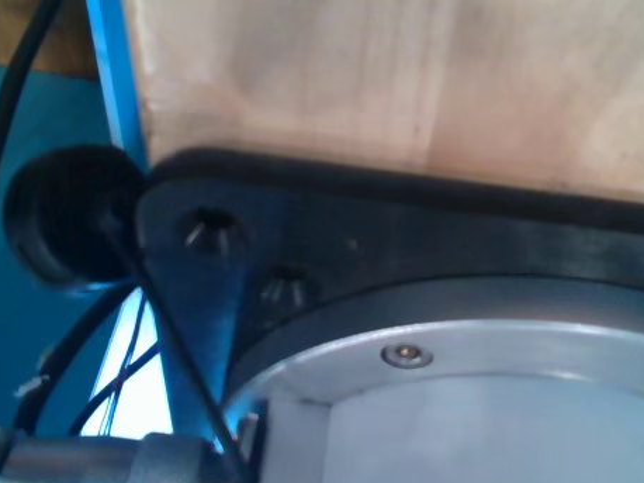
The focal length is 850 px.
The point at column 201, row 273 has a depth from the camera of 0.141 m.
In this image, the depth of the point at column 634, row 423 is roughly 0.136 m.
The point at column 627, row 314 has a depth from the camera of 0.129 m.
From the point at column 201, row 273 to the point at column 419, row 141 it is 0.044 m.
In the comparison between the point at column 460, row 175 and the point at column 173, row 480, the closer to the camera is the point at column 460, row 175.
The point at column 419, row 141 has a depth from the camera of 0.120 m.
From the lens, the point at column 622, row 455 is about 0.131 m away.
